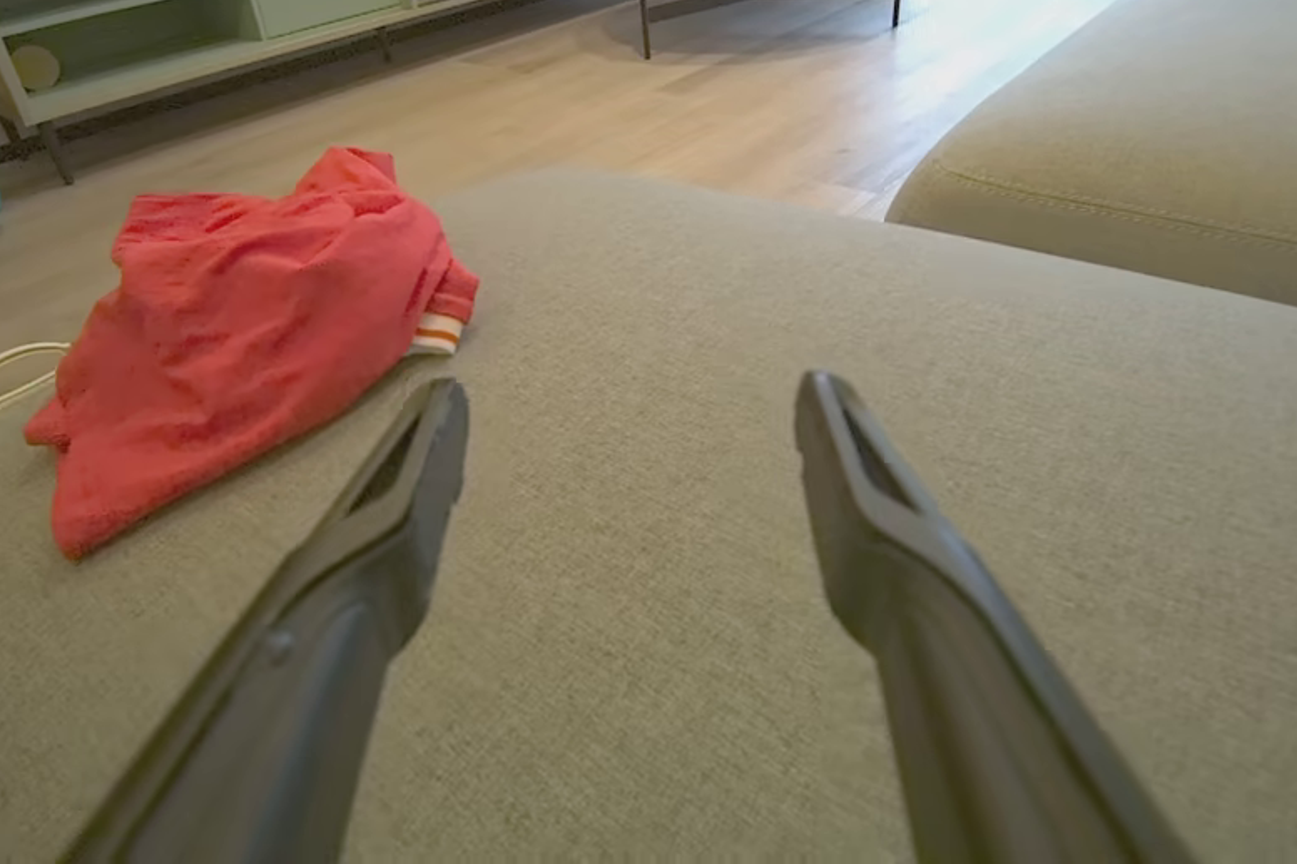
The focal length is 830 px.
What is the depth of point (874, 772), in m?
0.190
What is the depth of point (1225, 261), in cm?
49.4
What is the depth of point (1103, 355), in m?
0.316
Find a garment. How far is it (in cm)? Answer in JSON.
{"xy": [278, 298], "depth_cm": 32.5}
